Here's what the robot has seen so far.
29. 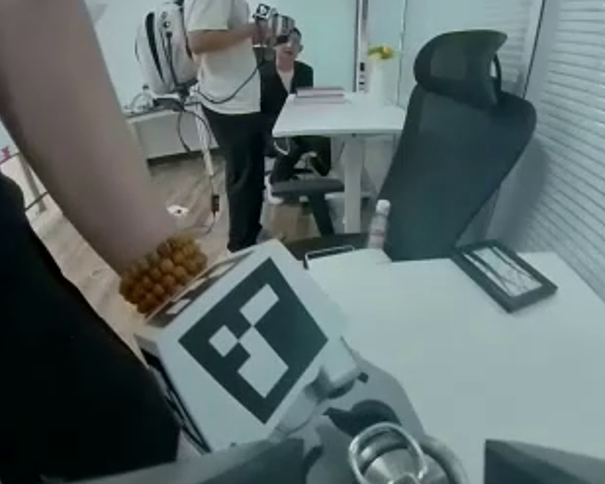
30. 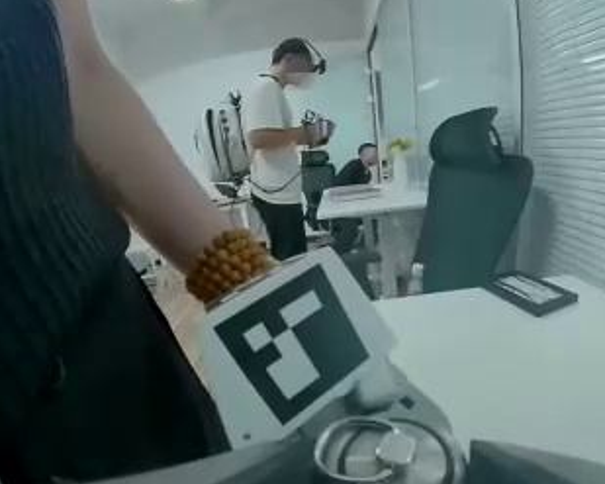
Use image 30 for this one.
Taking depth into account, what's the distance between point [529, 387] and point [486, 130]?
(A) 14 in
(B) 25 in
B
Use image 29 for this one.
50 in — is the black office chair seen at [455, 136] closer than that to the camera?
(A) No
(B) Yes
B
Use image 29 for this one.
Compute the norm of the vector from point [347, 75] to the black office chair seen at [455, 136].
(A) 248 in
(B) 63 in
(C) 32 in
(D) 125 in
D
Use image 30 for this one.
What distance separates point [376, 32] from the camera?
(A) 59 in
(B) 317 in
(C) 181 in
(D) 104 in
D
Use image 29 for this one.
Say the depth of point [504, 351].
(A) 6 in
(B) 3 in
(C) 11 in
C
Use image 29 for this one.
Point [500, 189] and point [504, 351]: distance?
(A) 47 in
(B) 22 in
B
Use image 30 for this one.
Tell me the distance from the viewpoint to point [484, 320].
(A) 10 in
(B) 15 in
B
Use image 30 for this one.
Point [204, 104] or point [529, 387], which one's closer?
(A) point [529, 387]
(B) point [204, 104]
A
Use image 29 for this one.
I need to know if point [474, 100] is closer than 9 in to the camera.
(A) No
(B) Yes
A
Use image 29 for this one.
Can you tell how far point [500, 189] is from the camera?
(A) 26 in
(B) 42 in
A
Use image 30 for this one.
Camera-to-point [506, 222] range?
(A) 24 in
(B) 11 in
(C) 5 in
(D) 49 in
A
